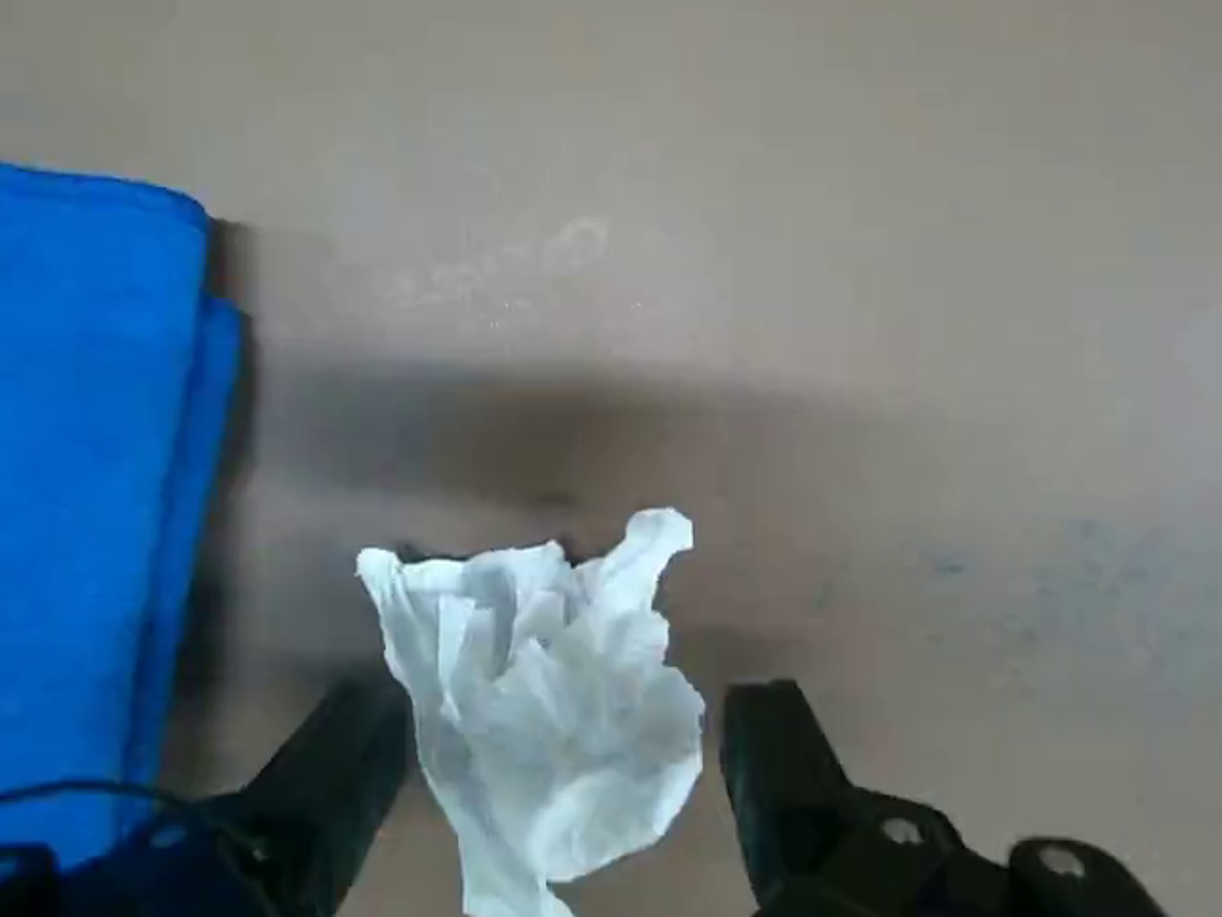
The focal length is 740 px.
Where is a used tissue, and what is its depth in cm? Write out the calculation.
Position in the image: (558, 726)
Opposite edges: (524, 548), (570, 879)
Size in the image = √((570 - 524)² + (879 - 548)²) = 334 px
Real size ≈ 7.7 cm
Distance from the camera = focal length × real size / size in the image = 740 × 7.7 / 334 = 17.1 cm
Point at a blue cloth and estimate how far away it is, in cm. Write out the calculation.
Position in the image: (117, 354)
Opposite edges: (118, 180), (118, 778)
Size in the image = 778 - 180 = 598 px
Real size ≈ 12.8 cm
Distance from the camera = focal length × real size / size in the image = 740 × 12.8 / 598 = 15.8 cm
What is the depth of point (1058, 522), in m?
0.200
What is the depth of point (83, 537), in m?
0.155
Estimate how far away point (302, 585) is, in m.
0.189
